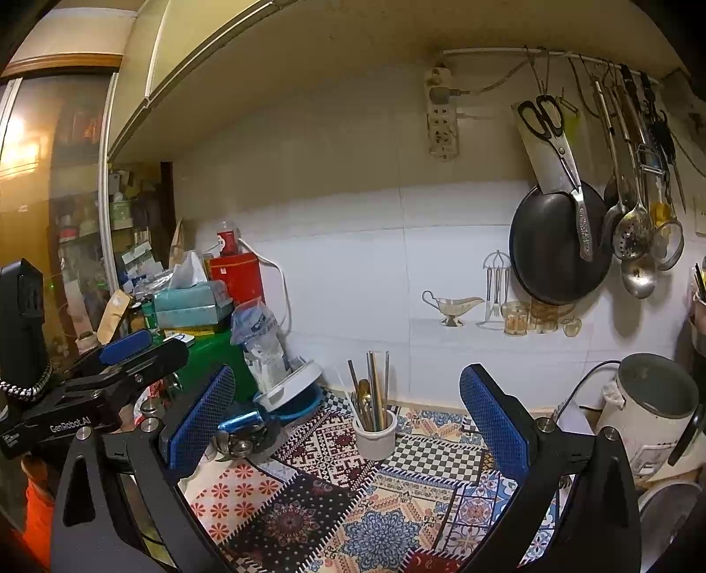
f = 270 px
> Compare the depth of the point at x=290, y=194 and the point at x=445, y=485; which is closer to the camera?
The point at x=445, y=485.
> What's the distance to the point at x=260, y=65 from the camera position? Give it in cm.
Estimated at 38.9 centimeters.
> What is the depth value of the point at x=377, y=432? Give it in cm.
About 48.2 centimeters.
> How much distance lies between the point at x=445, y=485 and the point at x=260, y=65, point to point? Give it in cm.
It's about 91.4 centimeters.
